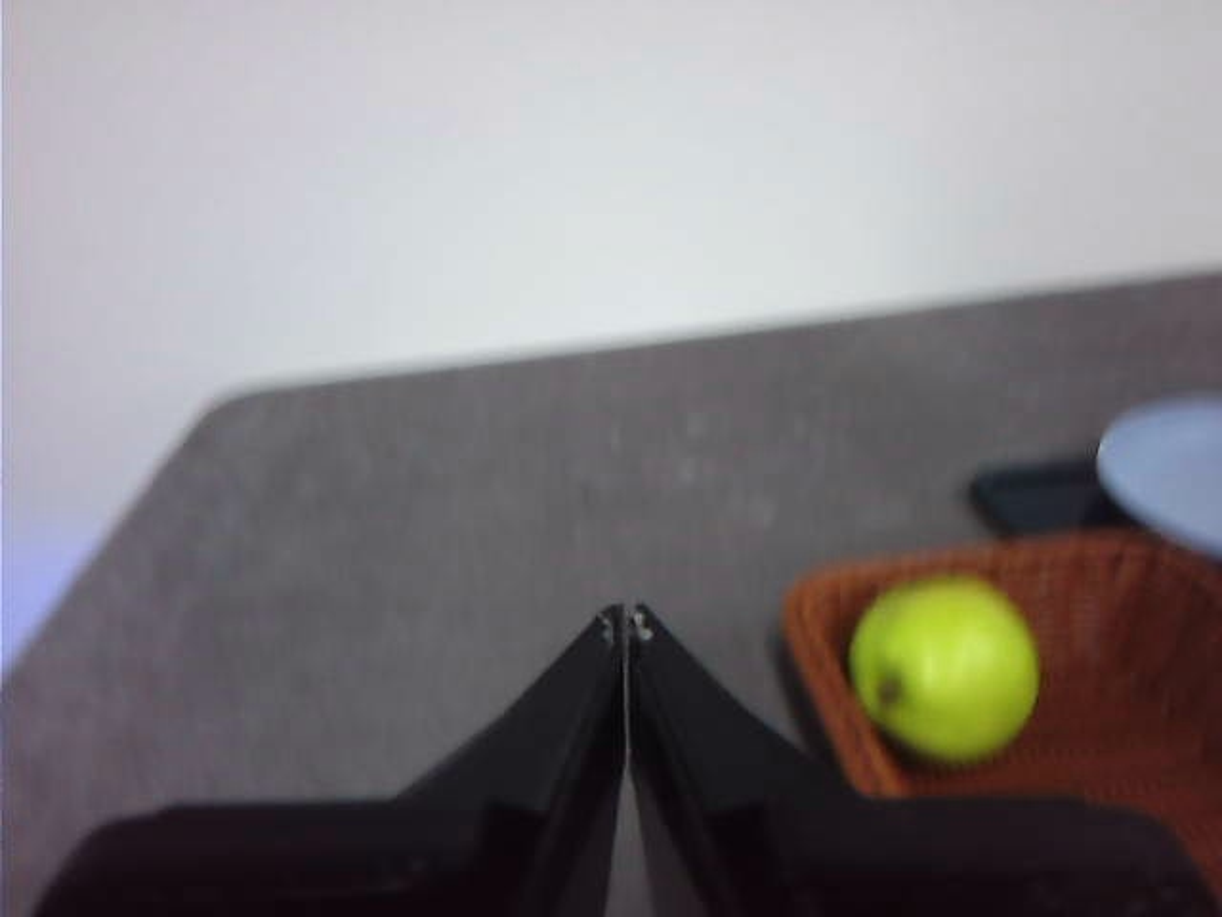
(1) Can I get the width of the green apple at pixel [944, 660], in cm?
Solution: 7.4 centimetres
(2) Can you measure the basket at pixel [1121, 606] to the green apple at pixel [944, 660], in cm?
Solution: 13.7 centimetres
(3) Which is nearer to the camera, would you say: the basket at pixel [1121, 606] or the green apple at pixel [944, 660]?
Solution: the green apple
